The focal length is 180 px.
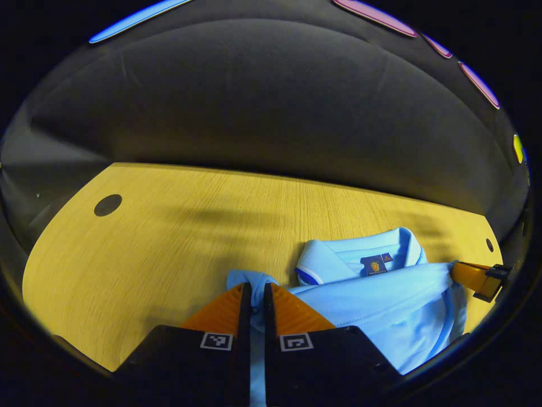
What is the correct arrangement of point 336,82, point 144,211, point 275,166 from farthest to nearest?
point 275,166, point 144,211, point 336,82

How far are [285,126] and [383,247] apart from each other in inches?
8.51

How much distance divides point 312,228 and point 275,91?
197 mm

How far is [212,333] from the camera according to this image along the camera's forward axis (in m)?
0.06

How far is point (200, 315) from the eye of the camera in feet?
0.26

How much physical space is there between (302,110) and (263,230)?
178mm

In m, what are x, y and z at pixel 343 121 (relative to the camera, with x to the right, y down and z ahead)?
(0.098, -0.124, 0.205)

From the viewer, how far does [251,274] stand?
146mm

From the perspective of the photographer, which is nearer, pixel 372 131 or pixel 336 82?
pixel 336 82

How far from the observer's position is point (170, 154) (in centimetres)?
27.2

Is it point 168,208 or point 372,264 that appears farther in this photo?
point 168,208

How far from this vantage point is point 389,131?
0.660ft

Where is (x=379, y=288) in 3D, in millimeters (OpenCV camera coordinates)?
(103, 88, 130)

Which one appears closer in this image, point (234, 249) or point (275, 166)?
point (234, 249)

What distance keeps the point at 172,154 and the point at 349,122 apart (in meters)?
0.29

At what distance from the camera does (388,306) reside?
116mm

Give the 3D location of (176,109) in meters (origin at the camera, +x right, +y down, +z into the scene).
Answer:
(-0.134, -0.157, 0.205)

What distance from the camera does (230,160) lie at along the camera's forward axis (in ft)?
0.90

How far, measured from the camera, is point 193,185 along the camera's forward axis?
256mm

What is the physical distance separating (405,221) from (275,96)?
290 mm

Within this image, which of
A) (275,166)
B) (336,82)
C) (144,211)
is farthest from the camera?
(275,166)

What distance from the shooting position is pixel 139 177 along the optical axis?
267 millimetres

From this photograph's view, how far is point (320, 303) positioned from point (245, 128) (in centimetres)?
24.7
